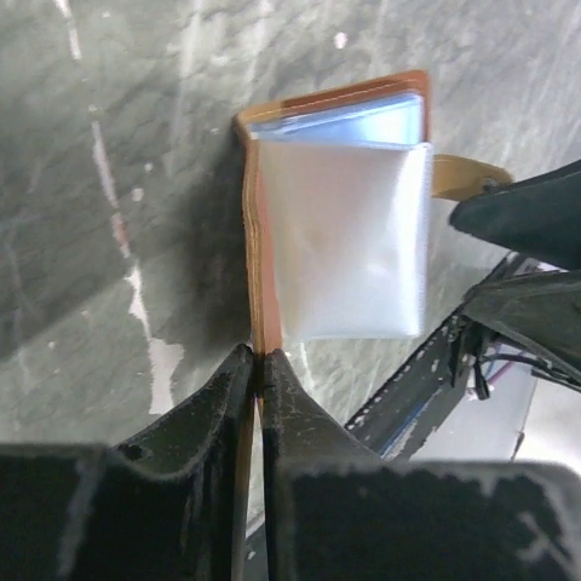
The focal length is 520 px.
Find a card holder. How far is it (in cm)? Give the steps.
Pixel: (341, 164)
Endpoints: (361, 82), (391, 336)
Apparent size = √((391 - 361)² + (336 - 82)²) = 256 px
Actual size ≈ 9.3 cm
Distance = focal length · actual size / apparent size = 520 · 9.3 / 256 = 18.9 cm
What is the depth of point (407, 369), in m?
0.390
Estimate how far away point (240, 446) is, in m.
0.102
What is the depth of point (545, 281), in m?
0.174
